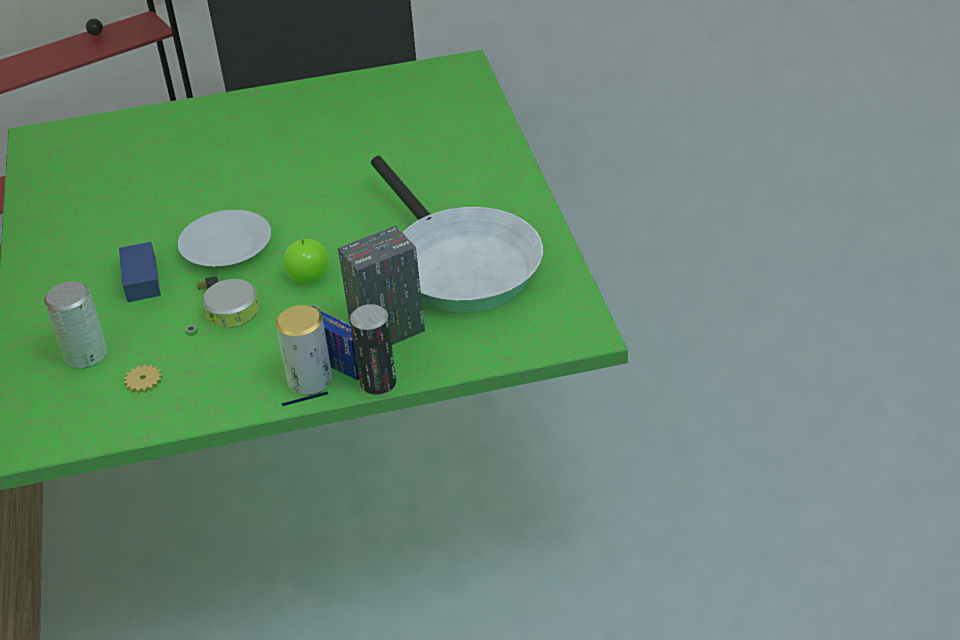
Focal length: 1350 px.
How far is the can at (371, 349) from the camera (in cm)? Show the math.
Actual size: about 5.2 cm
Endpoints: (355, 352), (391, 346)
Size in the image = sqrt((391 - 355)^2 + (352 - 346)^2) = 36 px
Distance = focal length * actual size / size in the image = 1350 * 5.2 / 36 = 195.0 cm
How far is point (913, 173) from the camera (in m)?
3.35
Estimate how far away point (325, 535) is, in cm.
256.3
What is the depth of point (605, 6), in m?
4.09
